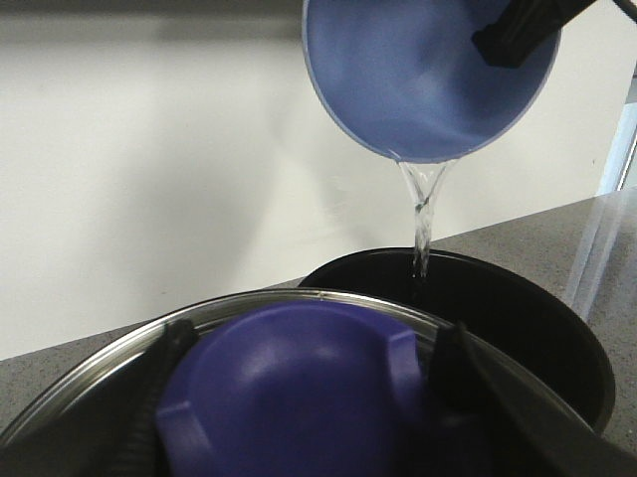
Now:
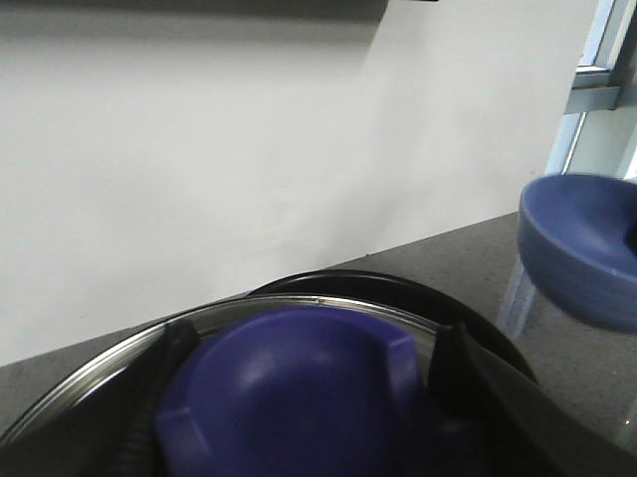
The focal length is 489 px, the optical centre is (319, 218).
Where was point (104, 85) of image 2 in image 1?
[184, 82]
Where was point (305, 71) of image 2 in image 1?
hidden
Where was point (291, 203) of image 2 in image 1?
[351, 191]
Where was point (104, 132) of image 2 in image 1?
[184, 125]
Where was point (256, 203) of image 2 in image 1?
[318, 191]
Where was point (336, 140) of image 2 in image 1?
hidden
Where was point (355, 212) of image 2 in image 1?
[413, 200]
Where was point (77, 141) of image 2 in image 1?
[161, 134]
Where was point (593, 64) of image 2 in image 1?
out of view
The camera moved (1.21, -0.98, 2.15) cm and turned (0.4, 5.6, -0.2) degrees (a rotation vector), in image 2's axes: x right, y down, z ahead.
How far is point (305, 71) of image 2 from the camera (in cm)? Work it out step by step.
In image 1: hidden, so can't triangulate
Estimated depth ~ 46.0 cm
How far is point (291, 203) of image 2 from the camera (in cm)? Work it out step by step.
In image 1: (351, 191)
Lens distortion: small
Corrected for the turn = (351, 191) rotated by (-0.4, -5.6, 0.2) degrees = (303, 194)
Parallax in x = 303 - 291 = 12 px
Pixels from centre = 303 - 319 = -16 px
Depth = (focal length * move right - pixels from centre * move ahead) / parallax = (489 * 1.21 - (-16) * 2.15) / 12 = (591.69 - (-34.4)) / 12 = 626.09 / 12 = 52.2 cm
